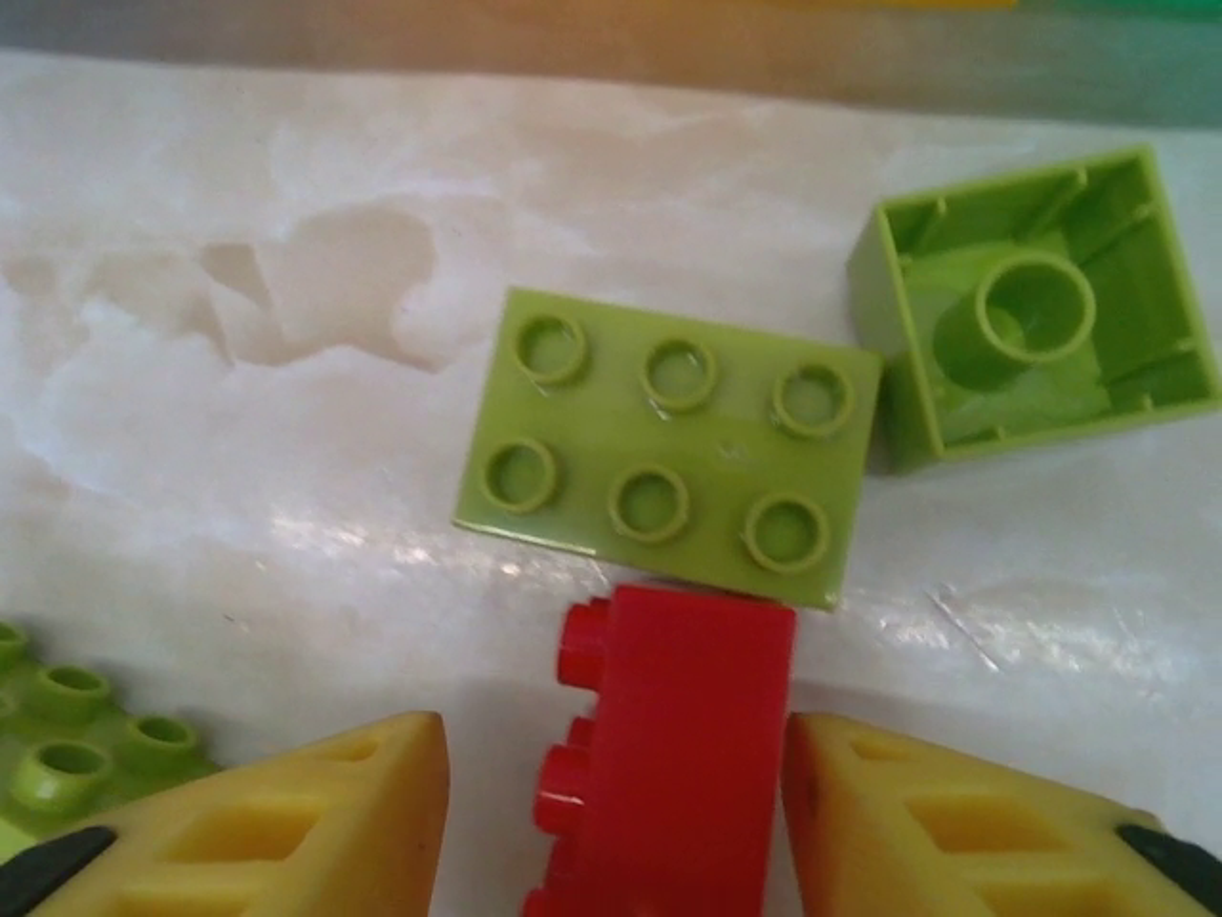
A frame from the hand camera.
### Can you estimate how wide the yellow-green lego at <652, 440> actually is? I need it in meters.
0.030 meters

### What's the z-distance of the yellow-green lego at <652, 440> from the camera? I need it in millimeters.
91 millimeters

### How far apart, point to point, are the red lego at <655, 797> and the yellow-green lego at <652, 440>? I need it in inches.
1.6 inches

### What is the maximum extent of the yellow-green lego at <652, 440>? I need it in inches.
1.8 inches

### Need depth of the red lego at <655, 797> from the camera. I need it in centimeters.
8.2 centimeters

